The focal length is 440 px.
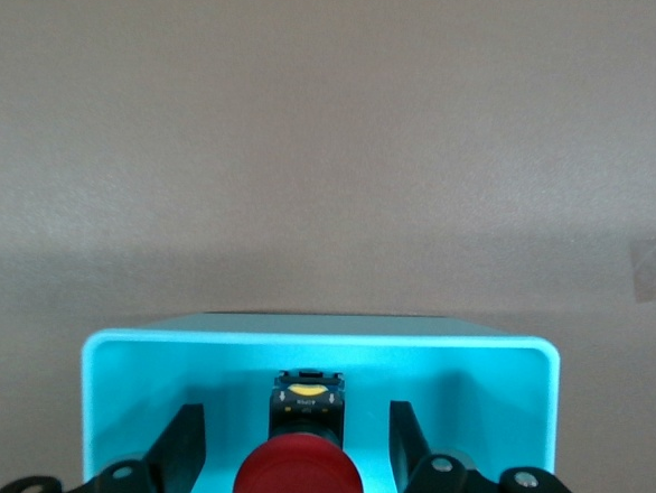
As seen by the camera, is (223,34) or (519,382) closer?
(519,382)

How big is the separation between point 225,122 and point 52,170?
81 mm

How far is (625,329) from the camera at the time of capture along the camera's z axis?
0.200 metres

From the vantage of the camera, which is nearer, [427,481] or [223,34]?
[427,481]

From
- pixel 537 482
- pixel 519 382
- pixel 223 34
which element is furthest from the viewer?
pixel 223 34

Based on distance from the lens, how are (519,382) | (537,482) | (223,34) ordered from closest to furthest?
(537,482), (519,382), (223,34)

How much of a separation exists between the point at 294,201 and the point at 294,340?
7.3cm

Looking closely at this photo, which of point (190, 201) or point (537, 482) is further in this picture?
point (190, 201)

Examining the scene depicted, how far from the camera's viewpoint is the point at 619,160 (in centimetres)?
19.6

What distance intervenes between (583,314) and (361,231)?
0.363 ft

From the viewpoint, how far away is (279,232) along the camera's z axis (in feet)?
0.643

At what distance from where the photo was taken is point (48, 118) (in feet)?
0.630

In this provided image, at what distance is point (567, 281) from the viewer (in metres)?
0.199

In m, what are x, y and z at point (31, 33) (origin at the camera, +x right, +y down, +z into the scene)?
(-0.130, -0.093, 0.190)

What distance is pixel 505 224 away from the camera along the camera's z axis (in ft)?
0.647

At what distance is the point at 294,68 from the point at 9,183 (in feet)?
0.453

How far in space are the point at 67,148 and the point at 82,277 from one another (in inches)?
2.29

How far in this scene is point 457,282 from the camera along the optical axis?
198mm

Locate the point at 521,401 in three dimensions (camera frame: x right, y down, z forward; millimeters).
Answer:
(67, 53, 148)

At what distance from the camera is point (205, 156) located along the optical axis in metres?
0.194

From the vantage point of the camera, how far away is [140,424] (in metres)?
0.160

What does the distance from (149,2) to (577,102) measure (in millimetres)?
194

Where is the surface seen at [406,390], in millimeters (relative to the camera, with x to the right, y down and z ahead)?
(37, 67, 201)
